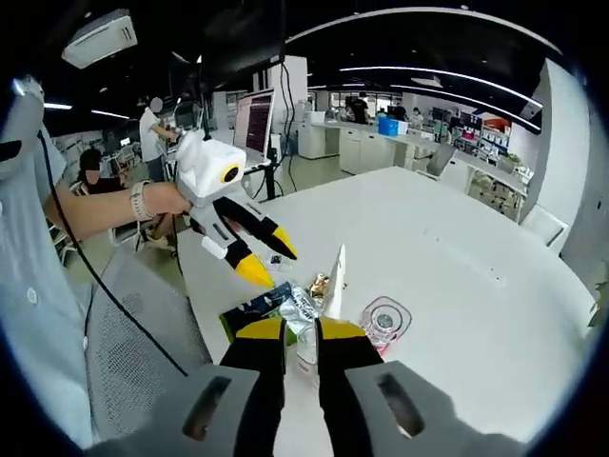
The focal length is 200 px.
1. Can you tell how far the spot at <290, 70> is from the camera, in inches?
Somewhere near 127.6 inches.
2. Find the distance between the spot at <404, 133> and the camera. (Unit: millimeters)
Estimated at 2578 millimeters.
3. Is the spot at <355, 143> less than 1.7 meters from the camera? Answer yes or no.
No
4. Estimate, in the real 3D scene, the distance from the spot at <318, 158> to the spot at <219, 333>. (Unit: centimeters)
About 379.0 centimeters apart.
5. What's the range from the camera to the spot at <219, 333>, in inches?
The camera is 10.9 inches from the spot at <219, 333>.
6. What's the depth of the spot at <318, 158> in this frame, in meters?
3.718 meters or so.
